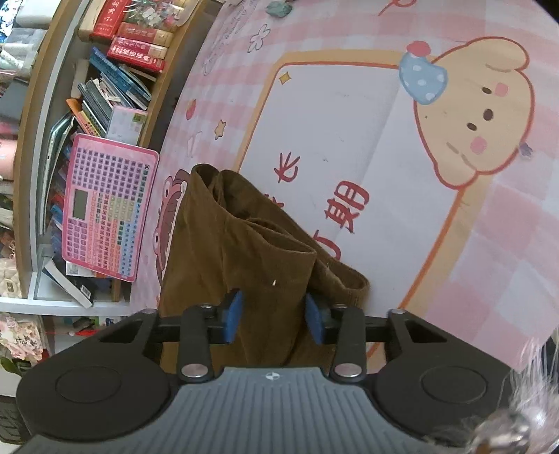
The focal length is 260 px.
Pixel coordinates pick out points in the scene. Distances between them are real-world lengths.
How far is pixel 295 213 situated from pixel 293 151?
0.049 metres

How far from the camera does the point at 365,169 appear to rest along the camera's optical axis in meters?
0.145

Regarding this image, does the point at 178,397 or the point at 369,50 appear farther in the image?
the point at 369,50

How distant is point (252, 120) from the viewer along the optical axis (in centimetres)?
23.9

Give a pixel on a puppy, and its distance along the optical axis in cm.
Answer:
(475, 115), 9.2 cm

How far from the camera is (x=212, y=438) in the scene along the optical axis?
0.036 metres

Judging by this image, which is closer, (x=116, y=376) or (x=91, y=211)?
(x=116, y=376)

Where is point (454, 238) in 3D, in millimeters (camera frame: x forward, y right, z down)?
(103, 89, 3)

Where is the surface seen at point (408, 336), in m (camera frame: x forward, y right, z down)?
(0.068, 0.043, 0.032)

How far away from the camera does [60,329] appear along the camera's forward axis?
79.7 centimetres

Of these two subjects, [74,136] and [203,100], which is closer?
[203,100]

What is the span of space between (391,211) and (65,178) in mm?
642

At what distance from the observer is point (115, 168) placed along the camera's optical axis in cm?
46.6

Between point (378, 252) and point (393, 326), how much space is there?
66mm

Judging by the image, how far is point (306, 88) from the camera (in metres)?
0.186

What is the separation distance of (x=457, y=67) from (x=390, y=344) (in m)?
0.148

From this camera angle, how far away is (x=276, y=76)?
8.57 inches

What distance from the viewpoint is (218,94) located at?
30.7 centimetres
